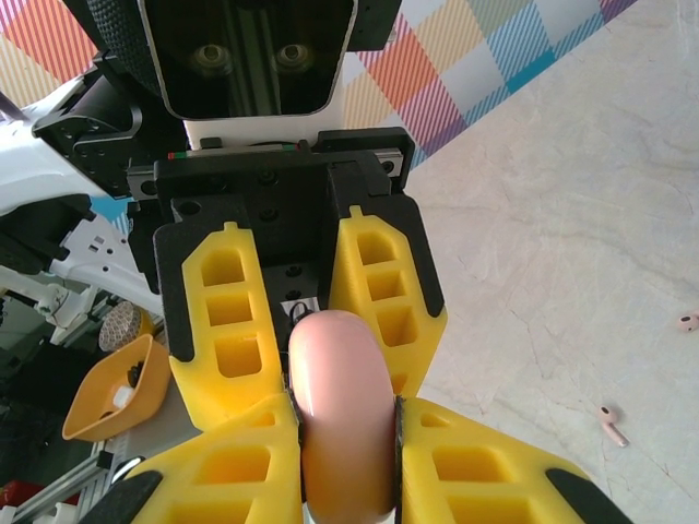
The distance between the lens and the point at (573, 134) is 549 mm.
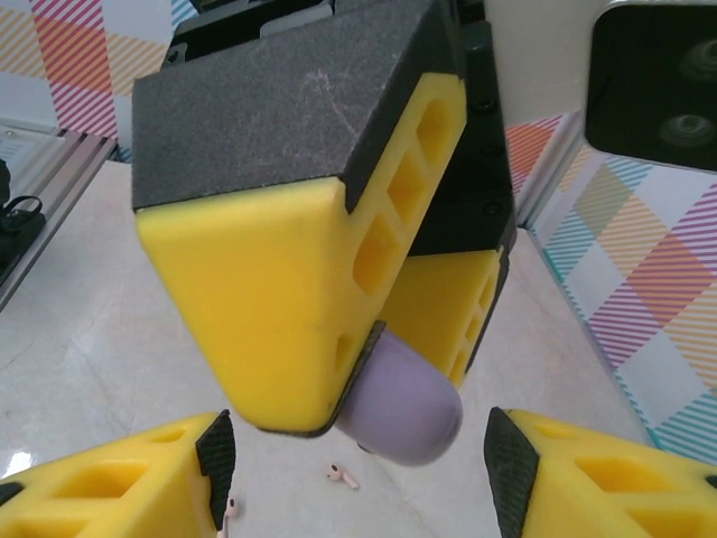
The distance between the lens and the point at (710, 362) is 481 mm.
